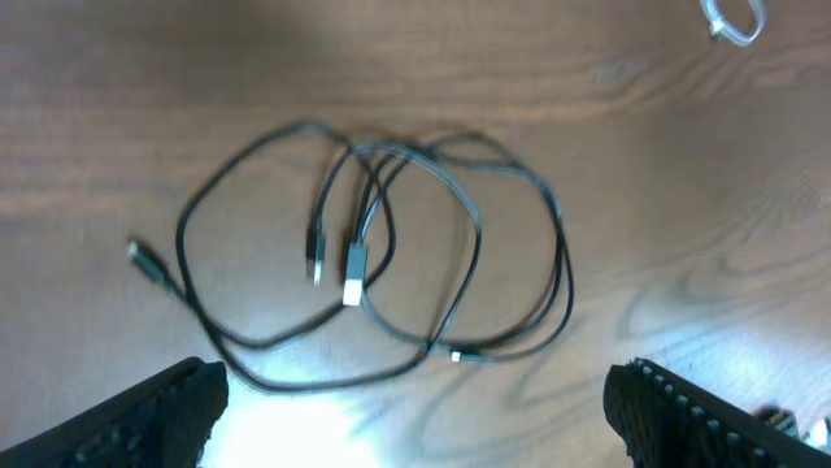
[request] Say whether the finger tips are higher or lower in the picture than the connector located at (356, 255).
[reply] Lower
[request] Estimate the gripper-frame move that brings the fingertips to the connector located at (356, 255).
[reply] Left 4.3 cm, down 7.0 cm, forward 18.6 cm
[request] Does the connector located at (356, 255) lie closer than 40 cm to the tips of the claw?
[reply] Yes
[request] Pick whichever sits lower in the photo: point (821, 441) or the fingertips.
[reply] Point (821, 441)
